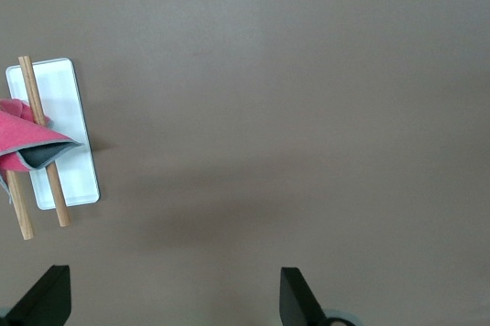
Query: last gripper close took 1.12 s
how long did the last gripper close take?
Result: The last gripper close took 1.12 s.
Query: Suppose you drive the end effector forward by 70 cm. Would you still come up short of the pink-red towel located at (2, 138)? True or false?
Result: false
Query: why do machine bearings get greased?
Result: Grease cuts friction and wear between the moving parts.
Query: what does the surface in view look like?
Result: It's a plain, smooth grey-brown surface with a slight sheen.
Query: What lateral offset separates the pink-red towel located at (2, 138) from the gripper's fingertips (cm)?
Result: 23.6 to the left
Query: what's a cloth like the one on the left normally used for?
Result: Wiping or drying things
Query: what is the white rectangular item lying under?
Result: It's partly under a wooden stick and a piece of fabric.
